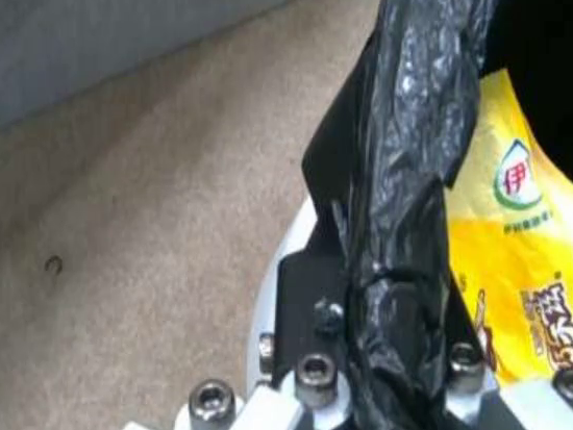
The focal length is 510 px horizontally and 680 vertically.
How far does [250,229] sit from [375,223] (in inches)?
15.13

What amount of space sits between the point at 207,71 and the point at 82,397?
0.295 m

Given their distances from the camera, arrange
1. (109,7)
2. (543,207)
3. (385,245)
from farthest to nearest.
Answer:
(109,7) → (543,207) → (385,245)

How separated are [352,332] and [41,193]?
0.453 meters

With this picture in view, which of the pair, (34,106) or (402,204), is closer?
(402,204)

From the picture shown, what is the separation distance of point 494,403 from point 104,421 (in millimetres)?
366

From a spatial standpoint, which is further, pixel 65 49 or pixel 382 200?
pixel 65 49

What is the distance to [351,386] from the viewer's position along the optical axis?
0.329ft

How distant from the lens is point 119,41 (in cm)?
51.5

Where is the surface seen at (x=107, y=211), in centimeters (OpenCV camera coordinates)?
(-17.0, -0.1, 47.7)

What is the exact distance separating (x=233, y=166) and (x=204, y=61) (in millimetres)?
115

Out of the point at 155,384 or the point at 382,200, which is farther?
the point at 155,384

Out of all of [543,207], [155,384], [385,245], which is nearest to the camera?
[385,245]

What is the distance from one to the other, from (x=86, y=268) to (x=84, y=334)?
0.050 meters

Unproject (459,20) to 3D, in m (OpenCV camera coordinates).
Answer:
(0.037, -0.031, 0.108)

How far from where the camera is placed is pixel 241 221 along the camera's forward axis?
485 millimetres

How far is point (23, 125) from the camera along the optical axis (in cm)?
50.9

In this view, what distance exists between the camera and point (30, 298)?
0.433 metres

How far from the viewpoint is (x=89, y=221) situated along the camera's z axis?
471 millimetres

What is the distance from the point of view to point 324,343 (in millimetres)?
110

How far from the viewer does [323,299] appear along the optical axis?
119 millimetres

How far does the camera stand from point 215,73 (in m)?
0.565

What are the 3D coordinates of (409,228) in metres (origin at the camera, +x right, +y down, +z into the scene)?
(0.025, 0.002, 0.101)
